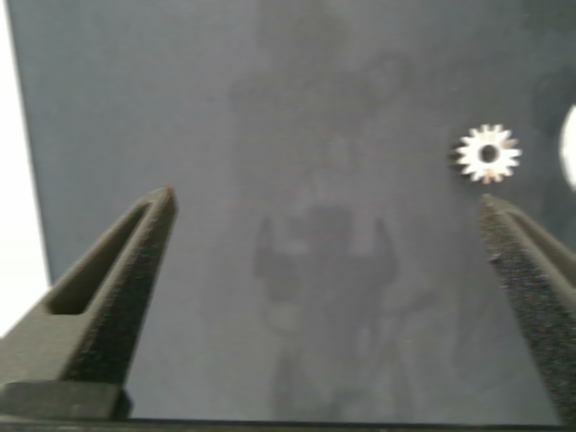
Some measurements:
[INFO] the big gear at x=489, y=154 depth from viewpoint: 348 millimeters.
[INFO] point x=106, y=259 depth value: 95 millimeters.
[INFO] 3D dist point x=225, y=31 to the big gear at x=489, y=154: 272 millimeters.
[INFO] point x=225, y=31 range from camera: 373 millimeters.
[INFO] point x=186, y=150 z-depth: 384 millimeters.
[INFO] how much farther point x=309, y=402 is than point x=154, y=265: 278 millimeters.
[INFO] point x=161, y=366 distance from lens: 401 millimeters.
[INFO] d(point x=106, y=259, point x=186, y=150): 303 millimeters.
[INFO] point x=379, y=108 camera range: 365 millimeters.
